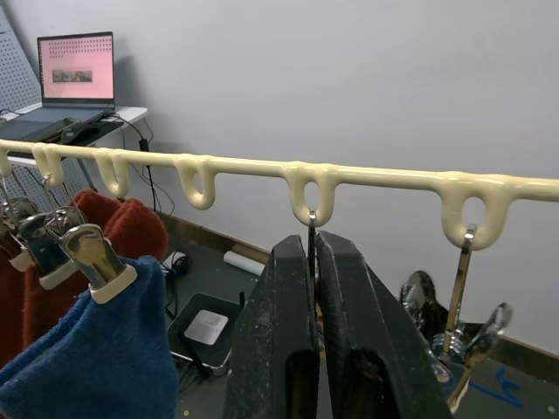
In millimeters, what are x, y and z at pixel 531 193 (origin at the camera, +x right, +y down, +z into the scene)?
(70, -4, 95)

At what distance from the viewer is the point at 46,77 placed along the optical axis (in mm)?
1172

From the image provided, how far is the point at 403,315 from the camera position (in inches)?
2.67

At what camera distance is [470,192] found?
103 millimetres

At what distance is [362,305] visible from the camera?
2.67 inches

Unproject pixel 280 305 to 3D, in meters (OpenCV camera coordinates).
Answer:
(0.000, 0.019, 0.068)

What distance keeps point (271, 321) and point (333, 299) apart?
0.050 ft

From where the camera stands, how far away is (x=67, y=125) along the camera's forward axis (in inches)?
38.24

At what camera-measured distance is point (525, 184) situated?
9.4cm

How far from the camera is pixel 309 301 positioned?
6.9 centimetres

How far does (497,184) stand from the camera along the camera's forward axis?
9.6 centimetres

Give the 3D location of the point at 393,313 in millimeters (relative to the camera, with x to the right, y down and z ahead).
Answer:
(22, 21, 68)

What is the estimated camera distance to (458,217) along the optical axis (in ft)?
0.356
